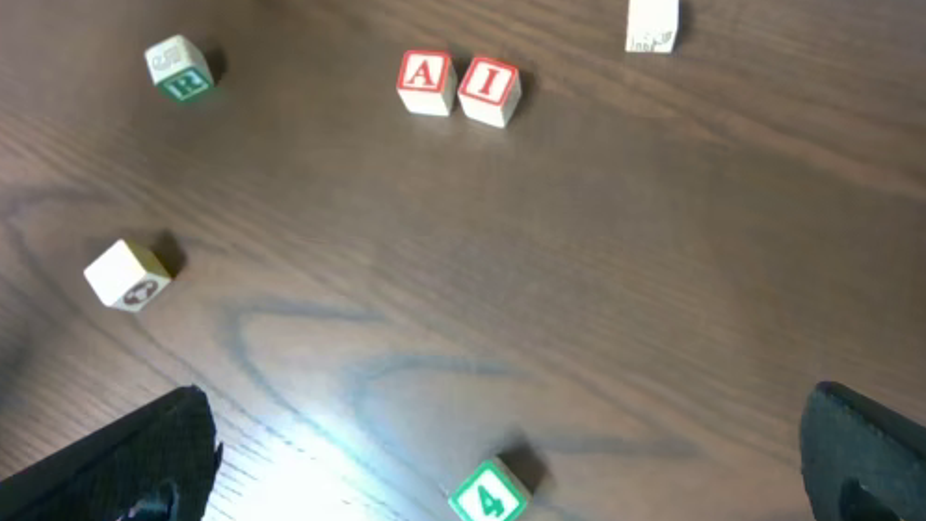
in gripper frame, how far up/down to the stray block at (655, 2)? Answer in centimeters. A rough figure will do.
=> up: 3
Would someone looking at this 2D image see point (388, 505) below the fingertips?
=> yes
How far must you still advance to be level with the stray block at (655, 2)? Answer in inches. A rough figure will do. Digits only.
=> 13
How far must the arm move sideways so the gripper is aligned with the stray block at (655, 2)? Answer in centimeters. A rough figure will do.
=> right: 10
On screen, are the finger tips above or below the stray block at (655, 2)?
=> below
